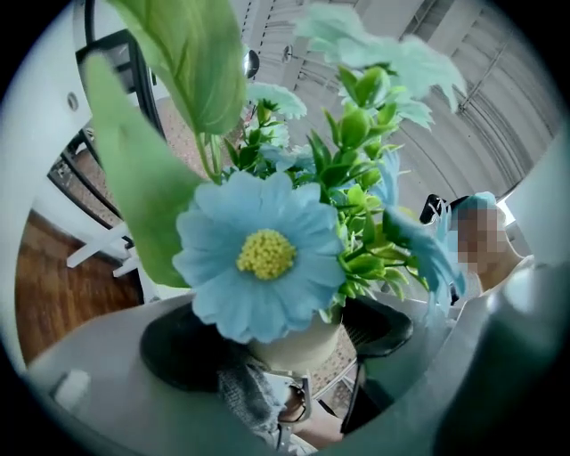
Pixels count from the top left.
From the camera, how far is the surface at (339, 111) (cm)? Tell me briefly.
Depth: 145 centimetres.
